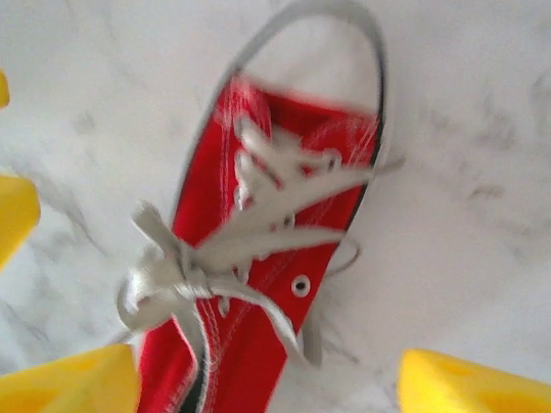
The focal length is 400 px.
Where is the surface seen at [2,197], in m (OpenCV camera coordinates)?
(-0.072, -0.002, 0.104)

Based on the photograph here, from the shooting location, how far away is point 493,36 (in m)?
0.209

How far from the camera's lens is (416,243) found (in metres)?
0.205

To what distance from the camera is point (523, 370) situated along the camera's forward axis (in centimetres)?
19.3

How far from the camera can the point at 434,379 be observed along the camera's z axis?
0.076m

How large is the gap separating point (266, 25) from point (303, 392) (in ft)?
0.657

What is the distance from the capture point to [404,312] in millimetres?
203

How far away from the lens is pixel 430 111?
21.0 centimetres

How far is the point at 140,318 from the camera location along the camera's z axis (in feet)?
0.504

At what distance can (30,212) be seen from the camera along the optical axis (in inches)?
4.29

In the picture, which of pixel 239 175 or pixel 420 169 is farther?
pixel 420 169

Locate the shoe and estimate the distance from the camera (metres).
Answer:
(246, 363), 0.166 metres

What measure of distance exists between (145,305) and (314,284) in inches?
2.72

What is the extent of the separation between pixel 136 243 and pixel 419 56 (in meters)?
0.185

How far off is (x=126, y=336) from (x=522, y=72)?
25.3 cm

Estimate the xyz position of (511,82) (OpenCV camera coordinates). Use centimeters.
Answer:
(12.0, -6.3, 20.6)

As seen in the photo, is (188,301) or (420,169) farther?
(420,169)

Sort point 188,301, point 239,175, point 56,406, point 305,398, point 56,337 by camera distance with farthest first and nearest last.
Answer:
point 56,337 > point 305,398 > point 239,175 > point 188,301 > point 56,406
